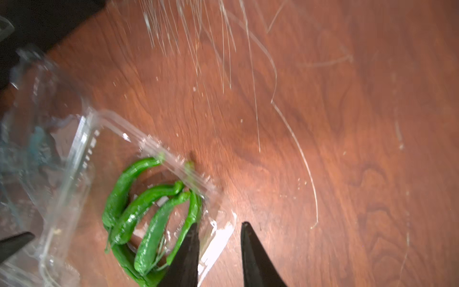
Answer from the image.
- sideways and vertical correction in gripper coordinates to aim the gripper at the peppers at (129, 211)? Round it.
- The in-plane displacement from the gripper axis to the peppers at (129, 211) amounts to 10 centimetres left and 5 centimetres down.
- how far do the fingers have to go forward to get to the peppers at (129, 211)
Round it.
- Counting only the direction the gripper points, the peppers at (129, 211) is ahead of the jaw tips by 6 centimetres.
